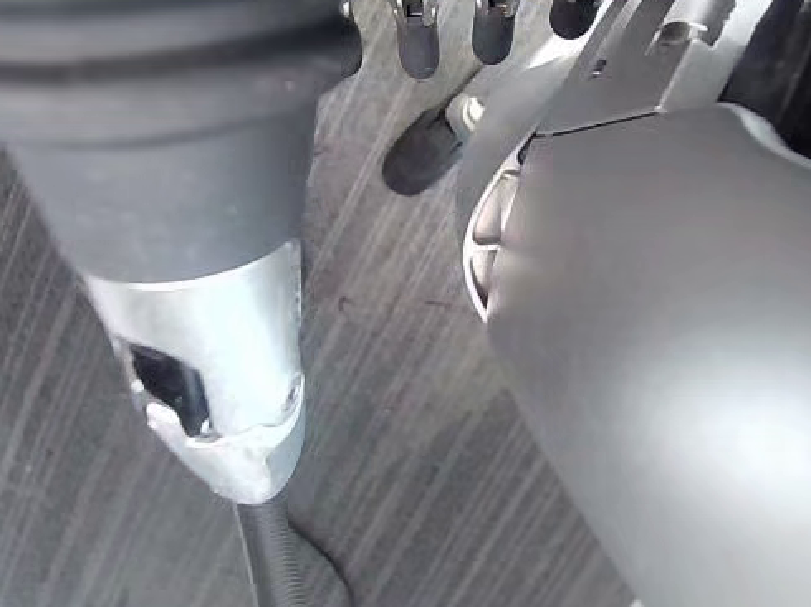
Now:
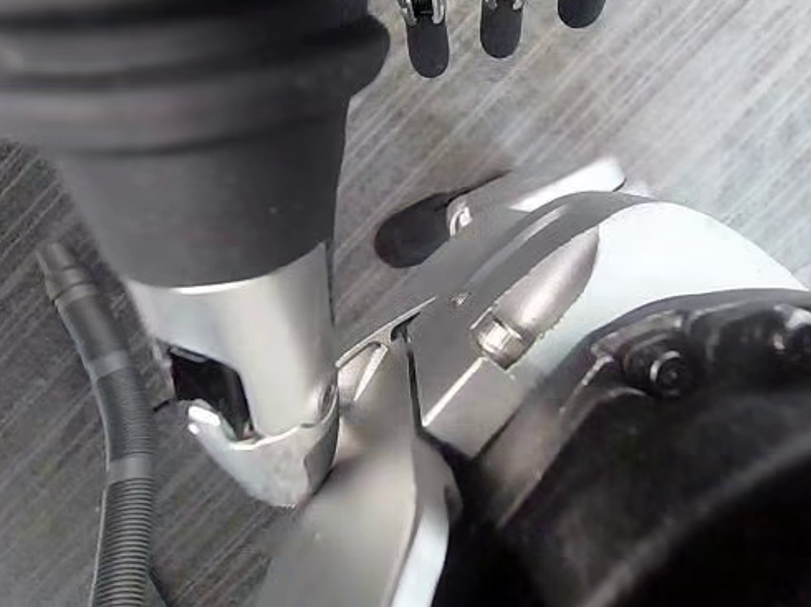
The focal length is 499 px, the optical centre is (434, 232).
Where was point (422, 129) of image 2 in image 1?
[393, 52]
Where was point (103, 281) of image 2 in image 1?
hidden
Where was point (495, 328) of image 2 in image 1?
moved
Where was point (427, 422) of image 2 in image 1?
moved
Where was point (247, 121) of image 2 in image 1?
on the gripper
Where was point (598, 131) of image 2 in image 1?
out of view
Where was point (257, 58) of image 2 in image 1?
on the gripper
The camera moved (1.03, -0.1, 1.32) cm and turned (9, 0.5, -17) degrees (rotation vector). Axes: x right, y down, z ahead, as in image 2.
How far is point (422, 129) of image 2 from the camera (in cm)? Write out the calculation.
Same point in image 1: (393, 52)
Lens distortion: small
Corrected for the turn = (393, 52) rotated by (-9, -0.5, 17) degrees = (431, 131)
Disparity in x = 431 − 422 = 9 px, too small to triangulate
Estimated depth ≈ 59.6 cm
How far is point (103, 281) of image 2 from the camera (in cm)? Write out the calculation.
Same point in image 1: hidden, so can't triangulate
Estimated depth ≈ 61.6 cm
